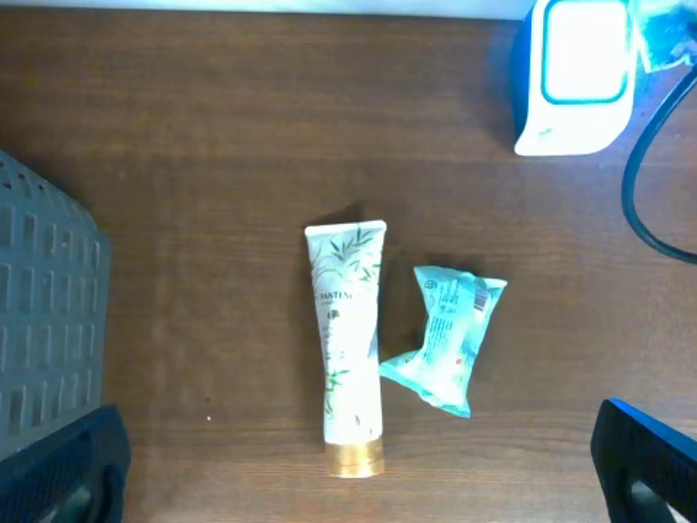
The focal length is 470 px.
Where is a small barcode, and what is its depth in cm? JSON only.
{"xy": [481, 302], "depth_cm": 39.7}
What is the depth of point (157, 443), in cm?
41.6
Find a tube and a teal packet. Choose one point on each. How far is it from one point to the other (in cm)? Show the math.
Tube: at (344, 246), depth ≈ 41.2 cm
Teal packet: at (431, 369), depth ≈ 38.1 cm
Difference in the image plane ≈ 12.4 cm
Depth difference = 41.2 − 38.1 = 3.1 cm
Total distance = √(difference in the image plane² + depth difference²) = √(12.4² + 3.1²) = 12.8 cm
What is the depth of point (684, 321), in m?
0.44
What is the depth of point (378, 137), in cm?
45.6
